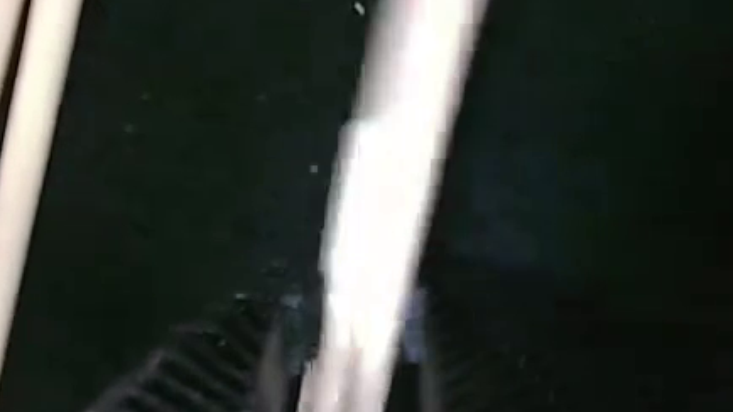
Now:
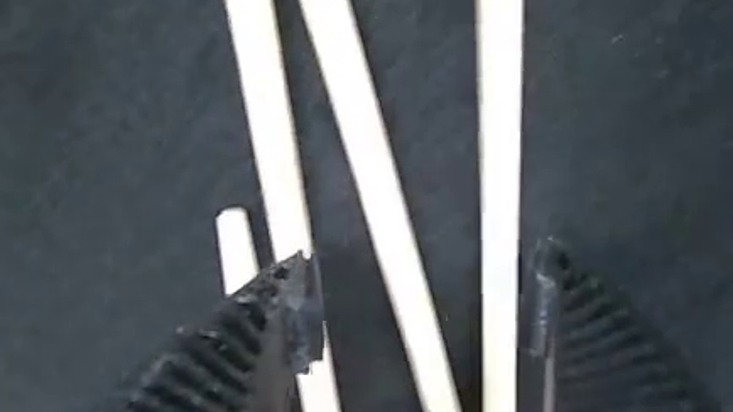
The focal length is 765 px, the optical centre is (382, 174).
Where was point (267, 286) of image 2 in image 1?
on the gripper
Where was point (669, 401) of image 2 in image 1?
on the gripper
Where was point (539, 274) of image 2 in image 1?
moved
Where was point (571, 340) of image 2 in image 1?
on the gripper
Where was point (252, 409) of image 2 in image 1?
on the gripper
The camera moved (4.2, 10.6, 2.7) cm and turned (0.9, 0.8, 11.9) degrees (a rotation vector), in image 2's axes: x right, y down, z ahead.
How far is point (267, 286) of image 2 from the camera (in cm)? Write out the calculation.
Match in image 1: it moves with the camera, so can't triangulate
Estimated depth ≈ 11.5 cm
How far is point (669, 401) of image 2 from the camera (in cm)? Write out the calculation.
Match in image 1: it moves with the camera, so can't triangulate
Estimated depth ≈ 9.1 cm
